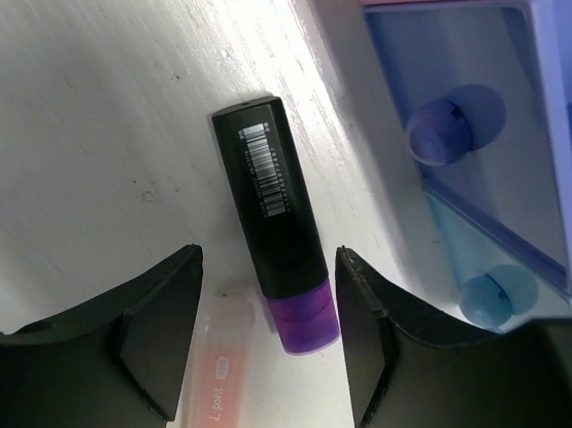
The point at (153, 340) from the tray at (536, 113), distance, in cm?
Answer:
That's roughly 9.7 cm.
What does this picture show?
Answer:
Two dark gripper fingers reach toward a black object with a purple end and a barcode, with a pinkish translucent item and a blue container holding small round things nearby.
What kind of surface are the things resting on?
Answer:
A pale, scuffed flat surface
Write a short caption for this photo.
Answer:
A black gripper is poised over a black and purple marker-like object beside a blue container.
Which has the lower depth value, the tray at (536, 113) or the point at (216, 381)?
Answer:
The tray is closer.
What distance is the black purple-capped marker at (273, 221) from the camera at, in cm?
Answer:
Close to 14.0 cm.
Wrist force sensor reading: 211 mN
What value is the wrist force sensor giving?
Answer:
211 mN
